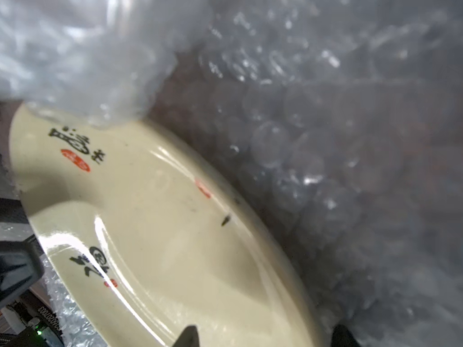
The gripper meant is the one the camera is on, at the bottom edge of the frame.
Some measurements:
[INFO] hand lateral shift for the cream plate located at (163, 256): Left 4cm
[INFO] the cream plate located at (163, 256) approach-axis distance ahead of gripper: 4cm
